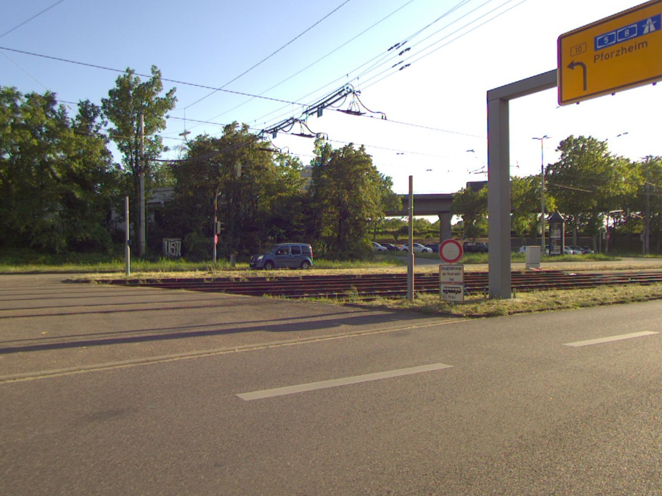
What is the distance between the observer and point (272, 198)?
51095mm

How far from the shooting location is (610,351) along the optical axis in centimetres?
760

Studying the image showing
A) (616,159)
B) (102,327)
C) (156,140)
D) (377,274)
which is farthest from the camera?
(616,159)

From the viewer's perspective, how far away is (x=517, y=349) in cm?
762

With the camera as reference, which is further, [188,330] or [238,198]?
[238,198]

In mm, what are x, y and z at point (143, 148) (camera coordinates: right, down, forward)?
(-15878, -8111, 40669)

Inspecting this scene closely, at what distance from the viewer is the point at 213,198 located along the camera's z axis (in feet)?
153

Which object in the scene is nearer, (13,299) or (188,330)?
(188,330)

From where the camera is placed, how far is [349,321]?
10.4 metres

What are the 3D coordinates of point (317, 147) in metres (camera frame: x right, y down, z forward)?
(-1.36, -9.10, 46.61)

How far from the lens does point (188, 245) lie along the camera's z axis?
3797 centimetres

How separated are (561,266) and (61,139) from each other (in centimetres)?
3478

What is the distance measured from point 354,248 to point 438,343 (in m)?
39.3

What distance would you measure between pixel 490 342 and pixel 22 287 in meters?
13.3

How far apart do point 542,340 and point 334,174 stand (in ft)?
127

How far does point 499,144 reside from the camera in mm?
14733

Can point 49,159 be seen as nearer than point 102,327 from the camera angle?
No

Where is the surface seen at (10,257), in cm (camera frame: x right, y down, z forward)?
(-1984, 55, 2912)

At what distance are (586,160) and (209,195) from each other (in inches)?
2290

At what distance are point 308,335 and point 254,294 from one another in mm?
5009

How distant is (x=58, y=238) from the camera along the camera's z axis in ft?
102

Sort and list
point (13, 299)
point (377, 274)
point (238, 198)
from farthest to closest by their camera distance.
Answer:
point (238, 198) → point (377, 274) → point (13, 299)

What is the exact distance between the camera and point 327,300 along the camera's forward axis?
13.0 meters
